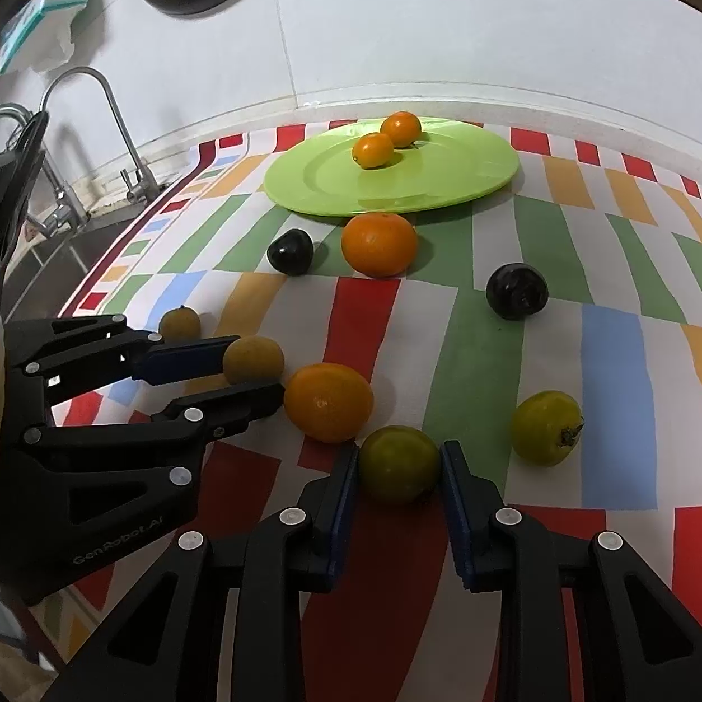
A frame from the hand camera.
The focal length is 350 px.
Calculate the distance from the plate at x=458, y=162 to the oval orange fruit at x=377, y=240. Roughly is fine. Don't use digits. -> Sixteen centimetres.
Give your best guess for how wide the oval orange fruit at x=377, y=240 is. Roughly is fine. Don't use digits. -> Four centimetres.
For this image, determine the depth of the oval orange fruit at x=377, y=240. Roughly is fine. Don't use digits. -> Seventeen centimetres.
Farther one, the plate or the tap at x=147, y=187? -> The tap.
